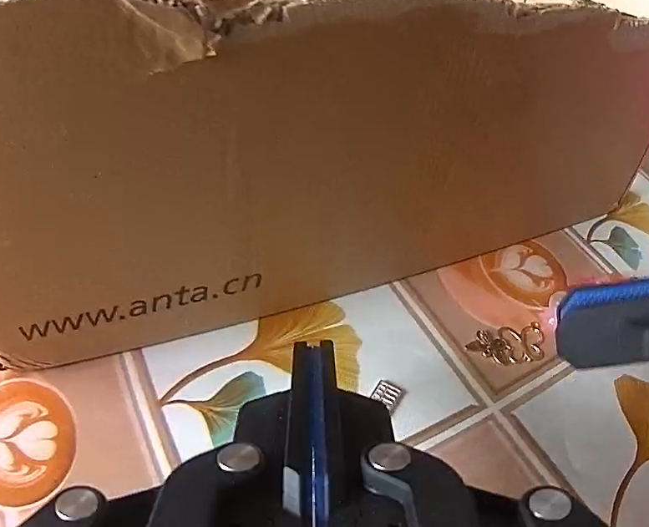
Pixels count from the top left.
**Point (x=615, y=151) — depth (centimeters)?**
Maybe 20.6 cm.

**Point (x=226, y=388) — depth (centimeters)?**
Maybe 15.7 cm.

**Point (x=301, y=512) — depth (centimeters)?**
Maybe 7.7 cm.

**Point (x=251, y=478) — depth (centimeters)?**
Maybe 8.0 cm.

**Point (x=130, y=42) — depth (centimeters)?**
Maybe 9.0 cm.

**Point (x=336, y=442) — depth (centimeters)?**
Maybe 8.8 cm.

